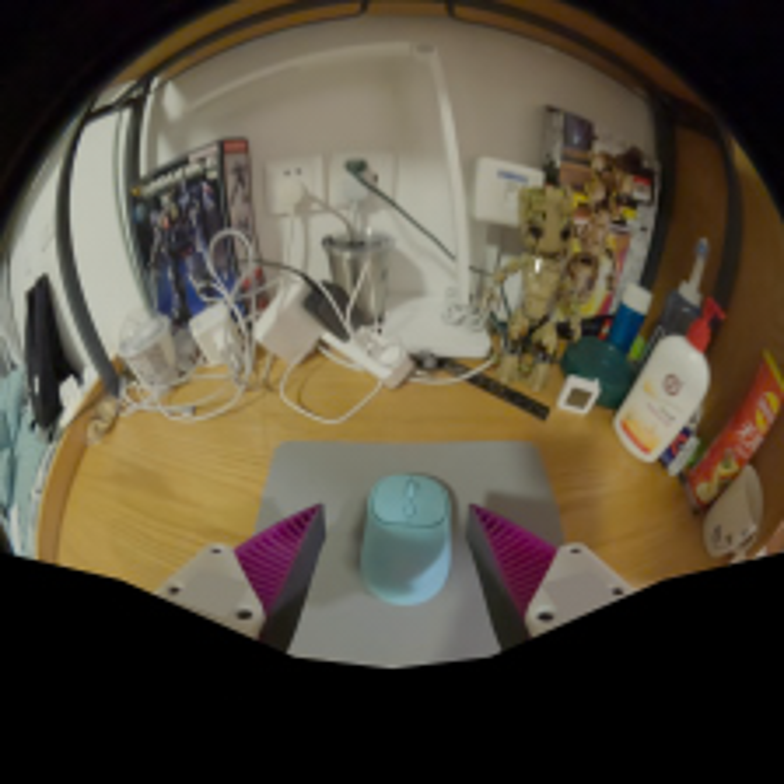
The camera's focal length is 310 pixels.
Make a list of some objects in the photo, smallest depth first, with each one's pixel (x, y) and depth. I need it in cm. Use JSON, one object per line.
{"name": "gray mouse pad", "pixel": [341, 621], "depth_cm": 17.3}
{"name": "light blue computer mouse", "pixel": [407, 526], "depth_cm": 20.1}
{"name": "Groot figurine", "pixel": [547, 211], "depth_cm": 25.8}
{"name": "robot model box", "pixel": [180, 204], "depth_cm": 27.4}
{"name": "small white square device", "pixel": [579, 393], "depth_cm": 31.0}
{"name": "blue bottle", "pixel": [635, 302], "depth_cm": 31.8}
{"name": "metal cup", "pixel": [372, 253], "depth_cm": 33.7}
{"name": "white power strip", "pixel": [369, 348], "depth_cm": 34.7}
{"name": "black ruler", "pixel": [484, 383], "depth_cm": 35.6}

